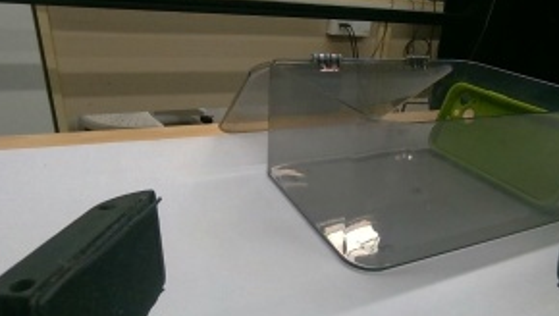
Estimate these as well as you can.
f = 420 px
| less depth (the surface at (328,220) vs the surface at (479,56)) | The surface at (328,220). |
| spatial distance the surface at (328,220) to the surface at (247,197) | 85 mm. |
| the surface at (265,54) to the surface at (39,39) straight line | 683 mm. |
| the surface at (247,197) camera range | 335 mm. |
| the surface at (265,54) range from camera | 1531 mm. |
| foreground pick, the surface at (72,216) vs the surface at (39,39) | The surface at (72,216). |
